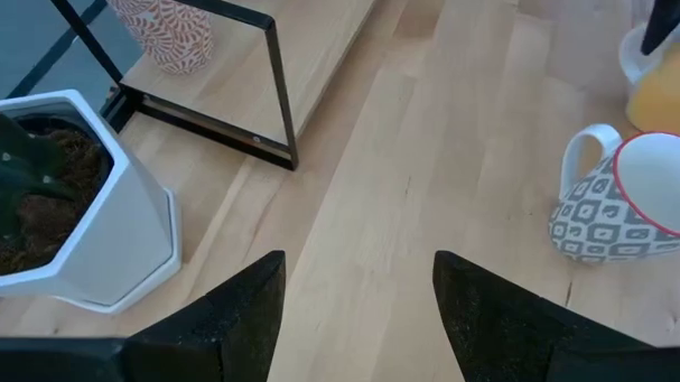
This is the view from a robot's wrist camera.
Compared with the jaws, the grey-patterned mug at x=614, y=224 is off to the right.
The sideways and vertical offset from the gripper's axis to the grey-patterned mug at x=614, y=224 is 203 mm right and 52 mm down.
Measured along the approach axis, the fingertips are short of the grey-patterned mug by 147 mm.
